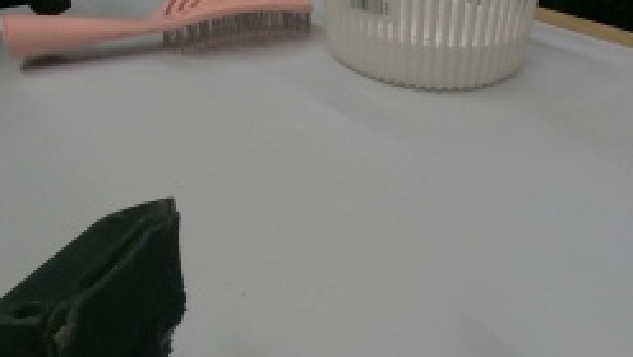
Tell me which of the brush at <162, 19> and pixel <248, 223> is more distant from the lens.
brush at <162, 19>
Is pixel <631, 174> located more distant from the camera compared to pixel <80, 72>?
No.
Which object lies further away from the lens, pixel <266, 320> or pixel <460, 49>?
pixel <460, 49>
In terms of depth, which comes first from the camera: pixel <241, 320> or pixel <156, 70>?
pixel <241, 320>
